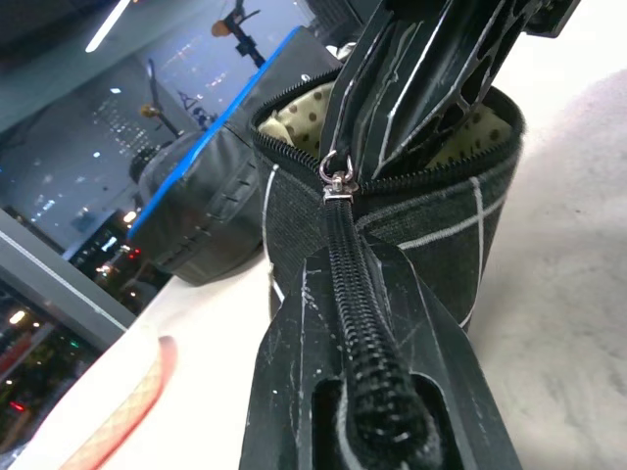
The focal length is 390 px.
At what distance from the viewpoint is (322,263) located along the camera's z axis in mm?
81

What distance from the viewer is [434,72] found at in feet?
0.326

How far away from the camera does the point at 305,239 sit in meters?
0.117

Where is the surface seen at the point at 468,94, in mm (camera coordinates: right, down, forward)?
(42, -40, 105)

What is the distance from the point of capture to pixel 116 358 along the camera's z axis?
391 millimetres

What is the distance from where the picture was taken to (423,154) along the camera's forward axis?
0.108m

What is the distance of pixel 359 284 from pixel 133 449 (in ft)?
0.985

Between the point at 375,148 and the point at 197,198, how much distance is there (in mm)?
293

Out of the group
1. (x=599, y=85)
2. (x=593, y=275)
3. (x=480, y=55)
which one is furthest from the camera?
(x=599, y=85)

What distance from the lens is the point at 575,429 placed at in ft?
0.374

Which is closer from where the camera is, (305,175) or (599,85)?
(305,175)

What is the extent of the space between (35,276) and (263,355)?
82.5 cm

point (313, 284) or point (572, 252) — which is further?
point (572, 252)

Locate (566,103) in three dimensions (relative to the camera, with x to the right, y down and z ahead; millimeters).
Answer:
(158, -88, 241)

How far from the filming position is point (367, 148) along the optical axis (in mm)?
104

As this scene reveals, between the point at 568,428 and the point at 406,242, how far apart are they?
7.6 cm

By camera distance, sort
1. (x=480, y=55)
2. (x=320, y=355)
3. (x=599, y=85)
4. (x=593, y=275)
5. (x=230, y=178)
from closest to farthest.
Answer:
1. (x=320, y=355)
2. (x=480, y=55)
3. (x=593, y=275)
4. (x=599, y=85)
5. (x=230, y=178)

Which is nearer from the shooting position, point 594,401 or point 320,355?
point 320,355

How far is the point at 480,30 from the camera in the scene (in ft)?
0.311

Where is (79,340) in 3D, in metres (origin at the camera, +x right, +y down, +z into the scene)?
(-0.502, 0.210, 0.827)

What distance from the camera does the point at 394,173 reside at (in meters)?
0.105

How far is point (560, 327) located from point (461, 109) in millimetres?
90

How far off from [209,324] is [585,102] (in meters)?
0.340
